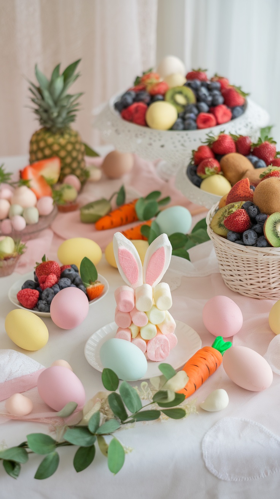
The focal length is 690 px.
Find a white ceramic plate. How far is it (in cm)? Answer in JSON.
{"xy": [152, 370], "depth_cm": 85.4}
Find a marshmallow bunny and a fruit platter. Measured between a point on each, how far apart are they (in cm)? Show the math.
Marshmallow bunny: at (145, 297), depth: about 84.6 cm
Fruit platter: at (176, 114), depth: about 118.6 cm
Difference in the image plane: about 29.6 cm
Depth difference = 118.6 - 84.6 = 34.0 cm
Distance = sqrt(difference in the image plane^2 + depth difference^2) = sqrt(29.6^2 + 34.0^2) = 45.1 cm
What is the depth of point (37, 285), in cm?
98.3
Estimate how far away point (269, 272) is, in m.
0.921
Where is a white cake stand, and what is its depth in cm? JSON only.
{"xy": [171, 139], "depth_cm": 115.9}
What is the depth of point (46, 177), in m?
1.238
